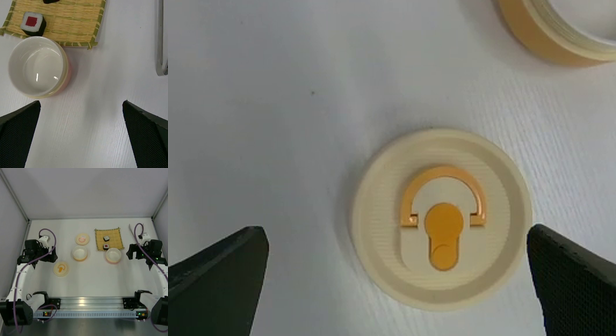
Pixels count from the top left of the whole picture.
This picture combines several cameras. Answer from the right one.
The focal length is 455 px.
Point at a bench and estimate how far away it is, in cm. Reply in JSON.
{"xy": [188, 74], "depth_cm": 27.1}
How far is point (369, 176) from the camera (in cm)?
27.5
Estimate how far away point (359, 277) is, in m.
0.293
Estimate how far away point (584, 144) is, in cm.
30.7
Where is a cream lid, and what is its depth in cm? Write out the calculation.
Pixel: (441, 219)
Edges: (418, 308), (463, 131)
Size in the image = sqrt((463 - 418)^2 + (308 - 131)^2) = 183 px
True size: about 11.4 cm
Depth = focal length * true size / size in the image = 455 * 11.4 / 183 = 28.3 cm
